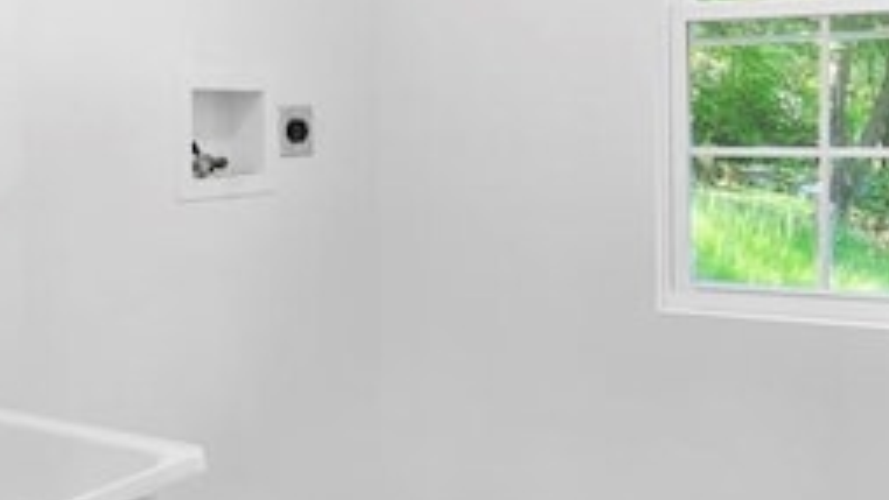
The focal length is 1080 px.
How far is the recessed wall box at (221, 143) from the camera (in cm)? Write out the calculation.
Edges: (226, 87), (226, 196)
Actual size ≈ 23.8 cm
Apparent size = 196 - 87 = 109 px
Depth = focal length * actual size / apparent size = 1080 * 23.8 / 109 = 235.8 cm
